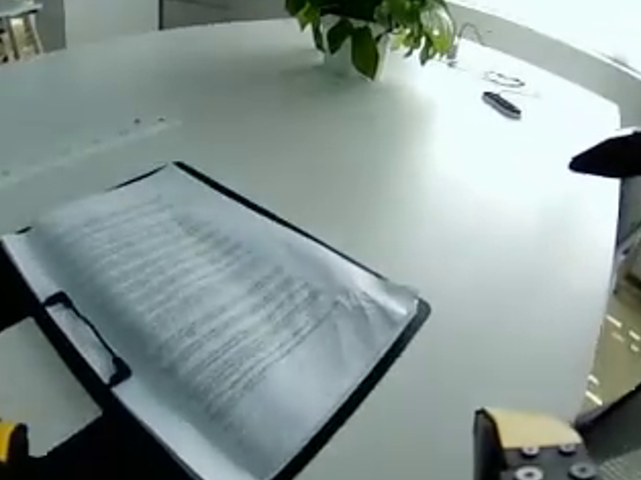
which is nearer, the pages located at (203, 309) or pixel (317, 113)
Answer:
The pages located at (203, 309)
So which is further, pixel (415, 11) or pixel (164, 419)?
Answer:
Pixel (415, 11)
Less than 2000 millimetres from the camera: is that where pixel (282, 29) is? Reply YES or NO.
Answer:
YES
